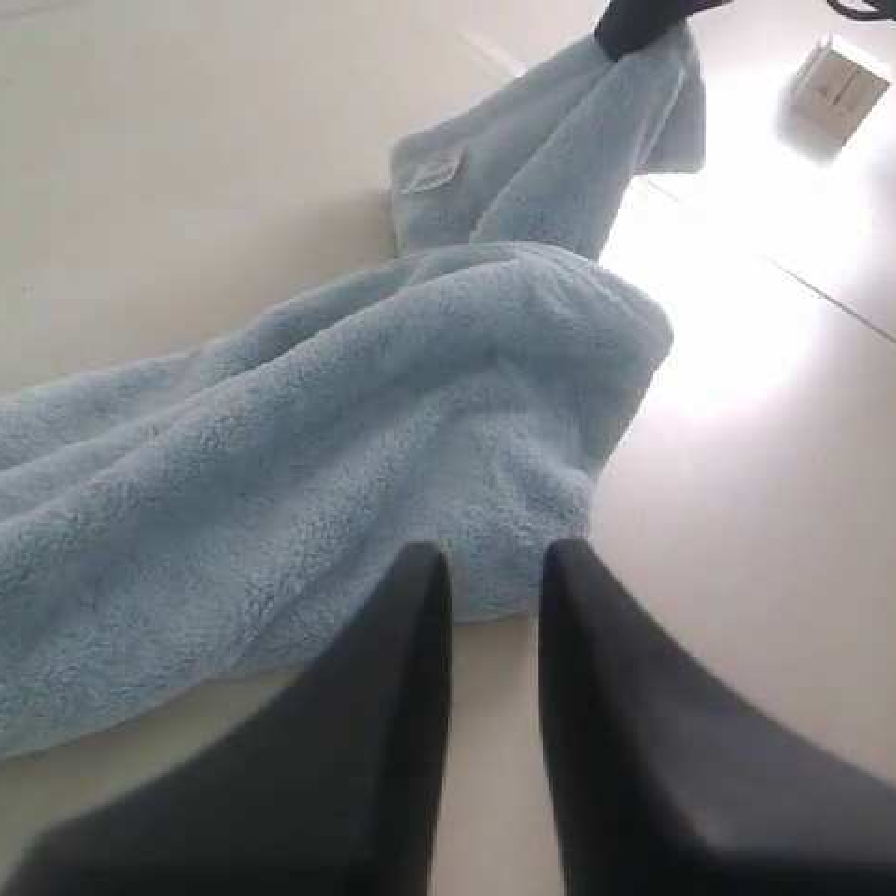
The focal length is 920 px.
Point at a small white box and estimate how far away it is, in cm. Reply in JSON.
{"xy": [839, 79], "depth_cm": 104.1}
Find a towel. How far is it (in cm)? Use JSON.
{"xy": [277, 469], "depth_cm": 31.0}
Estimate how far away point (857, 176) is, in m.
0.973
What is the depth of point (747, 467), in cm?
52.8
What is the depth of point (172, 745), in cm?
29.1
